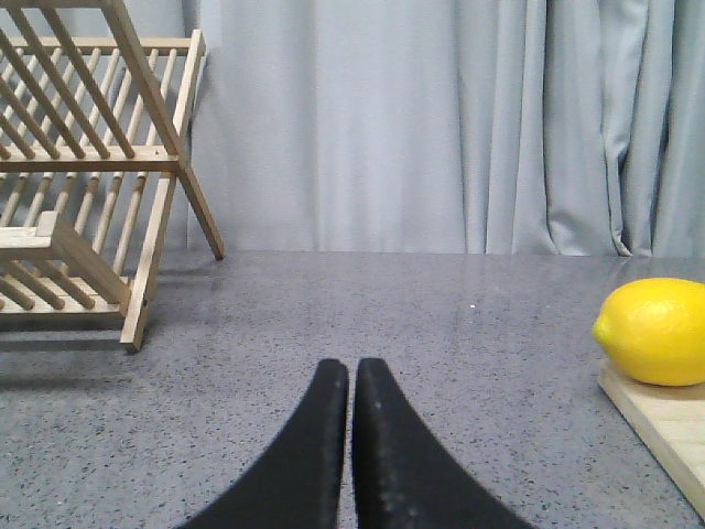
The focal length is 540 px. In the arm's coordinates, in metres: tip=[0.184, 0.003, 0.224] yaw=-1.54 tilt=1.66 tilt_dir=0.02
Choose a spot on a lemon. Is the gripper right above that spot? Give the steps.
Lemon: pixel (654, 332)
Going straight down, the gripper lands: below the picture
Error right in the picture ≈ 0.176 m
Error up in the picture ≈ 0.180 m
Picture right, in the arm's axes = (cos(yaw), sin(yaw)) = (cos(-1.54), sin(-1.54)) = (0.031, -1.000)
Picture up, in the arm's axes = (-sin(yaw), cos(yaw)) = (1.000, 0.031)
Move = error right * picture right + error up * picture up = 0.176 * (0.031, -1.000) + 0.180 * (1.000, 0.031) = (0.185, -0.170) m
New position = tip + move = (0.184, 0.003) + (0.185, -0.170) = (0.369, -0.167) m
Length of the move = sqrt(0.185^2 + (-0.170)^2) = 0.251 m
Lined up (within 0.02 m)? 0.251 >= 0.02, so no
